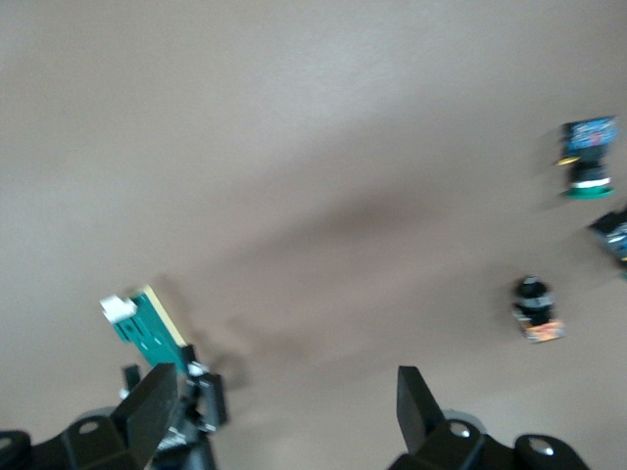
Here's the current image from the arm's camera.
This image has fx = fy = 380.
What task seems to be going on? picking up small objects
The spot at pixel x=144, y=325 — depth? Reply in plain English. Its depth is about 46.0 centimeters.
How much further away from here is pixel x=277, y=377 than pixel x=595, y=148? Reply in plain English. Around 15.2 centimeters deeper.
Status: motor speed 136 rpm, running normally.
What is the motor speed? 136 rpm
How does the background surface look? plain beige with soft, blurry shadows
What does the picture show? A blurry view of black gripper fingers over a beige surface, with a teal and white object near the left finger and a few small dark, colourful items on the right.
Out of pixel x=86, y=34 and pixel x=99, y=213, which one is the farther away? Reply in plain English. Probably pixel x=99, y=213.
